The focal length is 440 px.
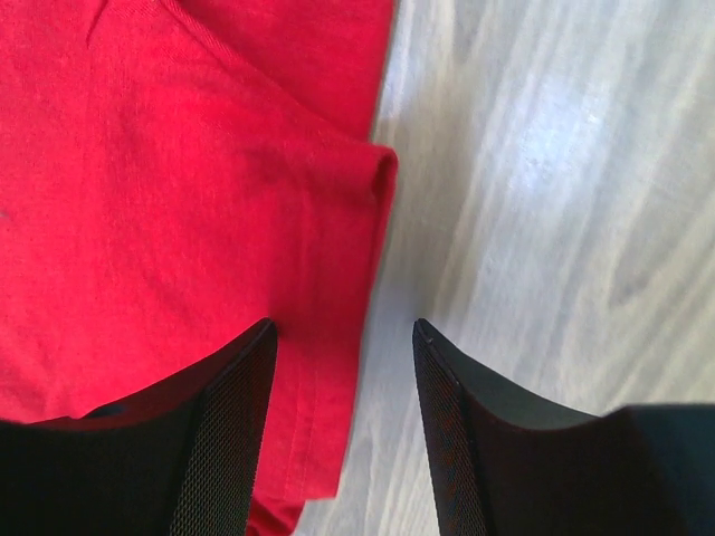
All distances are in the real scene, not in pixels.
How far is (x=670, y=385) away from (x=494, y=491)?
0.133 m

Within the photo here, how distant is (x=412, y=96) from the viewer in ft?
0.404

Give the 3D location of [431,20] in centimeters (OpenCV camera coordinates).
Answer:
(1.9, -6.7, 11.4)

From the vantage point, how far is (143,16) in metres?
0.122

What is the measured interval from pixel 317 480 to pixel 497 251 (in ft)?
0.437

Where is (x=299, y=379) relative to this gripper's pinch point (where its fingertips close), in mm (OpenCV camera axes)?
(-18, 25, 24)

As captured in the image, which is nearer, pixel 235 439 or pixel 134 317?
pixel 235 439

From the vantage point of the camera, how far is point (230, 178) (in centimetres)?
14.0

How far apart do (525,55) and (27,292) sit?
199 millimetres

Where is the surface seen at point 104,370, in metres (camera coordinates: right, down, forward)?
(-0.109, 0.041, 0.185)

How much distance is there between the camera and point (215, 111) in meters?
0.131

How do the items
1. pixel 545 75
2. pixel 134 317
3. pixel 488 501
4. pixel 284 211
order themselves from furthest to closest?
pixel 134 317
pixel 284 211
pixel 545 75
pixel 488 501

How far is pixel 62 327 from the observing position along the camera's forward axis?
7.07 inches

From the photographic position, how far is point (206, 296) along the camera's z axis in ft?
0.528

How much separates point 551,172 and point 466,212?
0.027 m

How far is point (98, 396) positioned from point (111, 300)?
0.054 metres

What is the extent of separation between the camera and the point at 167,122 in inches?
5.33

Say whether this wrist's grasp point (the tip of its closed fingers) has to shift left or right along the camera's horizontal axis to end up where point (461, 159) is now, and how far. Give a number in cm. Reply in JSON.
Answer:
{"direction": "right", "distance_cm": 3.6}

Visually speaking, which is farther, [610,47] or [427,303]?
[427,303]

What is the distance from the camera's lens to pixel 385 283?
152 mm

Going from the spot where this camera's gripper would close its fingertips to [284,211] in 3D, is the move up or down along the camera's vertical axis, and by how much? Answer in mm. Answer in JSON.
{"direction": "up", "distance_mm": 37}

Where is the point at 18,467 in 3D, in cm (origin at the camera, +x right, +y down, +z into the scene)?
(-3.2, 1.8, 4.1)

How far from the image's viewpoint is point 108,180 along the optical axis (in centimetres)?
14.6

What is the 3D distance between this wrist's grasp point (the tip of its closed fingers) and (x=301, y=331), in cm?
2.1

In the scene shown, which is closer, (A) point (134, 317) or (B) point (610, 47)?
(B) point (610, 47)

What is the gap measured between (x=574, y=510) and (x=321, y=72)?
0.391 feet

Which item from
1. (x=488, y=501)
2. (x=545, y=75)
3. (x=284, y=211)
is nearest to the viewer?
(x=488, y=501)
